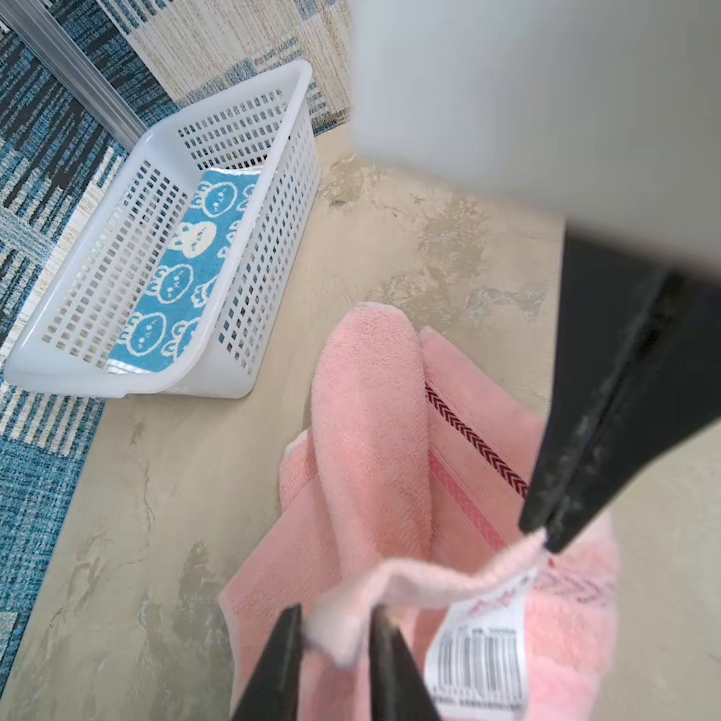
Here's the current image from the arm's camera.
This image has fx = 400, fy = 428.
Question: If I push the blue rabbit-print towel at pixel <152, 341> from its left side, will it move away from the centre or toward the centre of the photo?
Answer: toward the centre

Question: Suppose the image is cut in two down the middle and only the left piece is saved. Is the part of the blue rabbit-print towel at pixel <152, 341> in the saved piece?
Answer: yes

